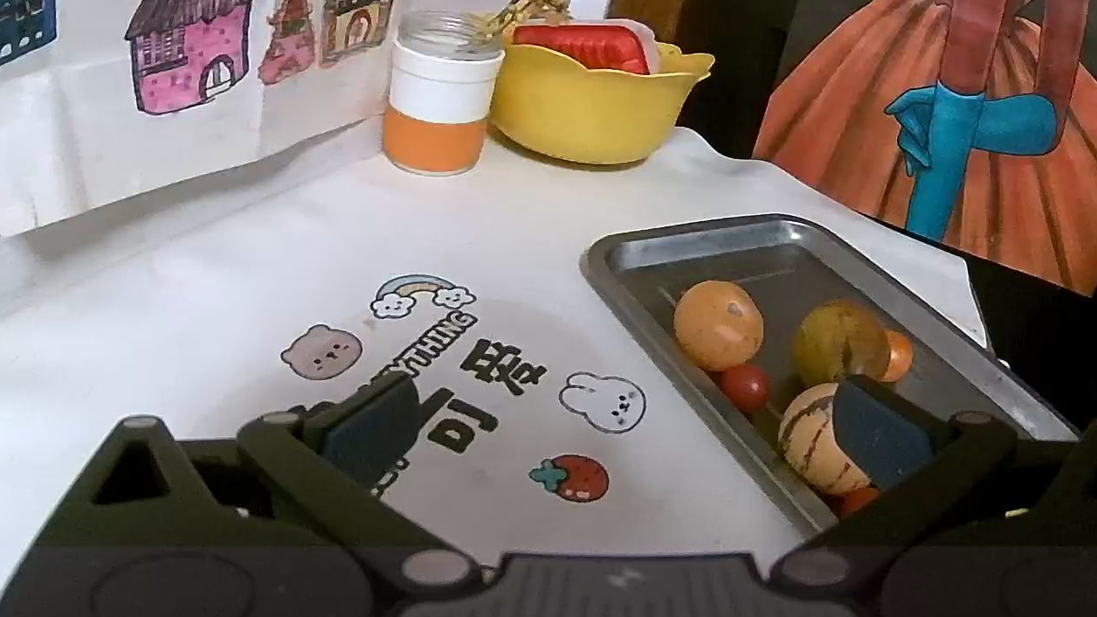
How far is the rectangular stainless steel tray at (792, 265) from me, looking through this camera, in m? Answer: It's about 0.456 m away.
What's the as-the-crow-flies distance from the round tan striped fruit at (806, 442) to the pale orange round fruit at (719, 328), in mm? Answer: Around 82 mm.
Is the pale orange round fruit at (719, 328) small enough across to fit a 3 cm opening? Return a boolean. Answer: False
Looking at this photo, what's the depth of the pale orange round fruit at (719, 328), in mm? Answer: Looks like 319 mm.
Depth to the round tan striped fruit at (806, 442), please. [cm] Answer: About 25.4 cm.
